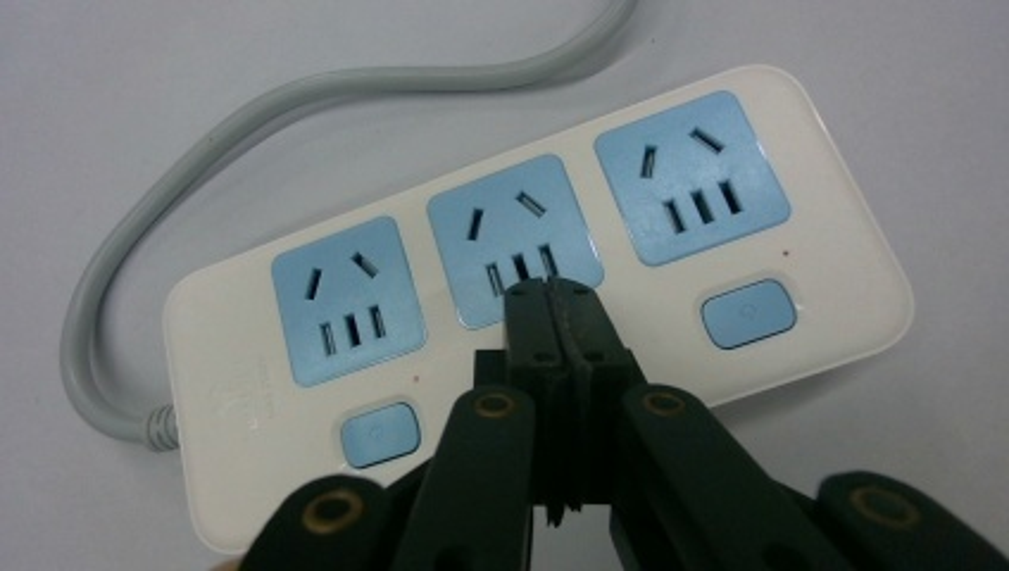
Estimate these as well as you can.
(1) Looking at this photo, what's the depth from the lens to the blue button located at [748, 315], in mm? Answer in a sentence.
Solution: The blue button located at [748, 315] sits 108 mm from the camera.
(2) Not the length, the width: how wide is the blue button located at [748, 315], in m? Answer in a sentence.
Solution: The span of the blue button located at [748, 315] from edge to edge is 0.011 m.
